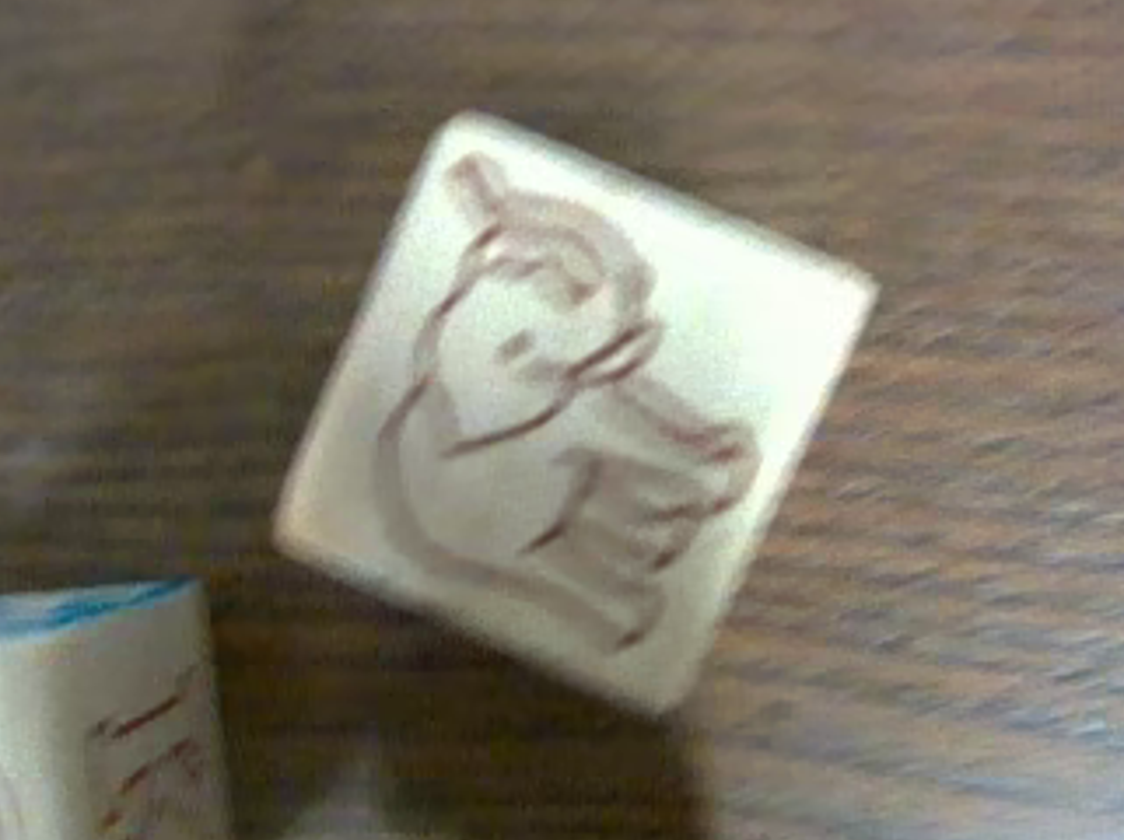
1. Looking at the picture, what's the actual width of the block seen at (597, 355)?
3.0 cm
